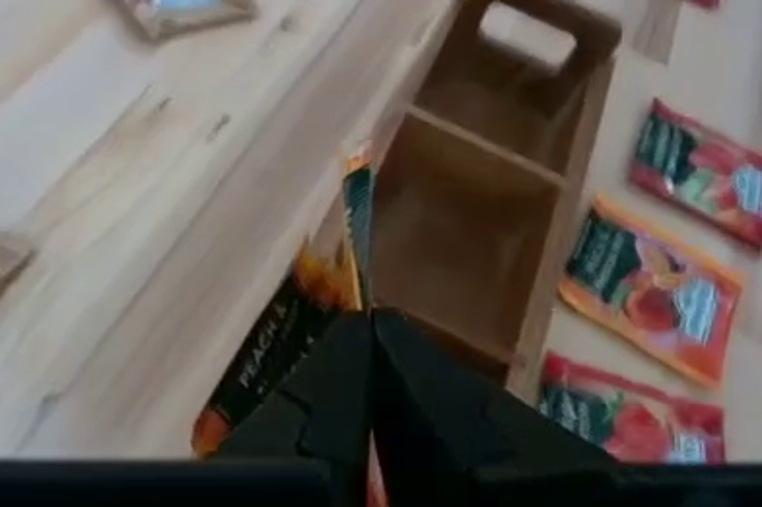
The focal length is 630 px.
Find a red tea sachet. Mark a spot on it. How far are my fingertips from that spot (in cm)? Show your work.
Where the fingertips would meet: at (373, 341), depth ≈ 11.0 cm
Red tea sachet: at (654, 428), depth ≈ 23.6 cm
Ahead = object depth - fingertip depth = 23.6 - 11.0 = 12.6 cm
Right of the fingertips ≈ 11.8 cm
Down from the fingertips ≈ 5.5 cm
Straight-line distance = √(ahead² + right² + down²) = √(12.6² + 11.8² + 5.5²) = 18.1 cm
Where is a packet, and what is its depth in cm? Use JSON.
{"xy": [642, 282], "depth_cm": 27.2}
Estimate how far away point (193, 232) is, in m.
0.25
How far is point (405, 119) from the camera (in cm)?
23.6
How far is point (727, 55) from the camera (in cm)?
37.2
